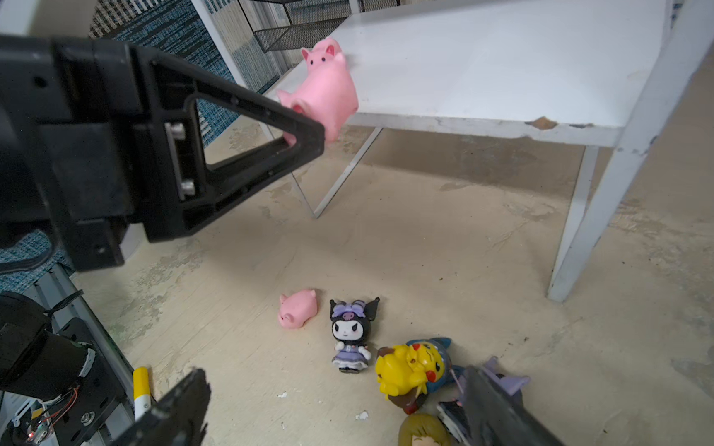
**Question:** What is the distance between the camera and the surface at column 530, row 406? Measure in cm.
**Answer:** 21.5 cm

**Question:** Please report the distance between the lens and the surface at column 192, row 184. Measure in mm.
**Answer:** 107 mm

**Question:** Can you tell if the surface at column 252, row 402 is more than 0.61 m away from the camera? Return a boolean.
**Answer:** false

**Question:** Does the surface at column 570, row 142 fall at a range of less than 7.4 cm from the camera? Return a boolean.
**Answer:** false

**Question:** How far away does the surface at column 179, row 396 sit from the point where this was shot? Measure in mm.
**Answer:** 74 mm

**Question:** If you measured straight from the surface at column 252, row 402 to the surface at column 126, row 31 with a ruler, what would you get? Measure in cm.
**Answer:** 69.6 cm

